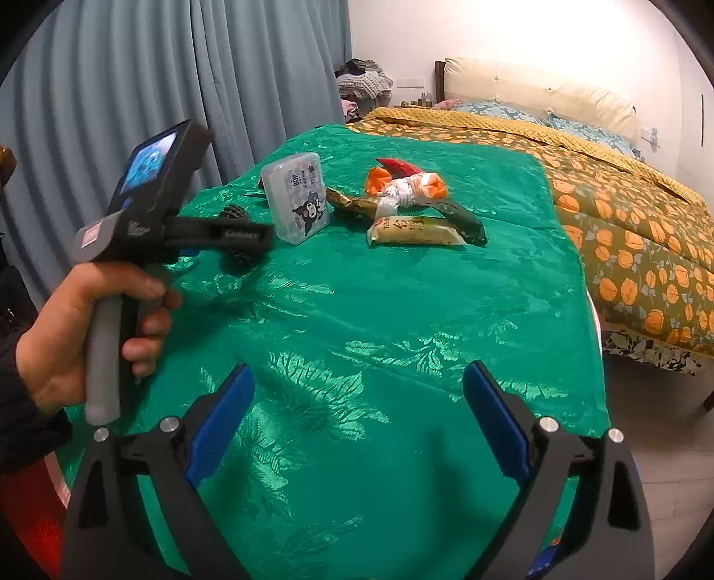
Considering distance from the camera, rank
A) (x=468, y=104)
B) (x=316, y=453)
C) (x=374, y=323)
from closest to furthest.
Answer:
1. (x=316, y=453)
2. (x=374, y=323)
3. (x=468, y=104)

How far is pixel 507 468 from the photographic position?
0.214ft

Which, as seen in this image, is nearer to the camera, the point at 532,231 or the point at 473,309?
the point at 473,309

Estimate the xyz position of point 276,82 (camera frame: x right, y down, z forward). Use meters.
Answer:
(-0.509, -1.351, 1.315)

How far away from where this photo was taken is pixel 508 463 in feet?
0.214

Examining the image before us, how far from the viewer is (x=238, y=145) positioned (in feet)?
4.228

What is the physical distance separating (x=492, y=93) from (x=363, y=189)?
6.568ft

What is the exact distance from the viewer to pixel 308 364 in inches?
6.62

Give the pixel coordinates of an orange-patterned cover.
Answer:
[647, 223]

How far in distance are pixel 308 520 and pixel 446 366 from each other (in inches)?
4.62

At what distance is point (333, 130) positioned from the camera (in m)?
0.713

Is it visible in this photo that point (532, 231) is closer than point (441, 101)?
Yes

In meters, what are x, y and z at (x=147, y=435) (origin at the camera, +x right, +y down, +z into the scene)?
(-0.065, 0.044, 0.058)

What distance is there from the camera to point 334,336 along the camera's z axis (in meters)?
0.186

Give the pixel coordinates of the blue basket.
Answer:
[542, 560]

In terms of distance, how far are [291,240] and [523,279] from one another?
235 millimetres

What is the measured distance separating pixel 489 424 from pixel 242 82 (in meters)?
1.800

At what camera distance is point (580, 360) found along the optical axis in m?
0.138

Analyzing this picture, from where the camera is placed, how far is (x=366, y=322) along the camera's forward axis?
0.192 meters
